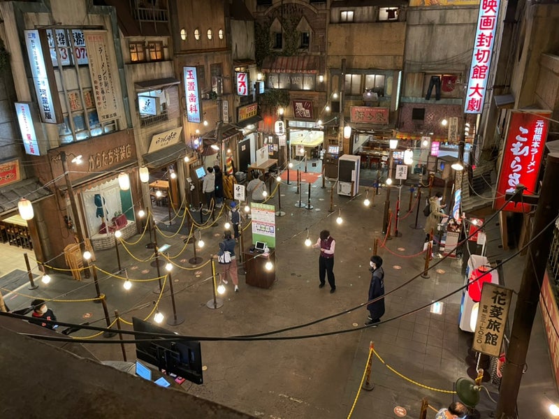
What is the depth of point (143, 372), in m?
7.20
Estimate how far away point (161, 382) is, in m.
7.19
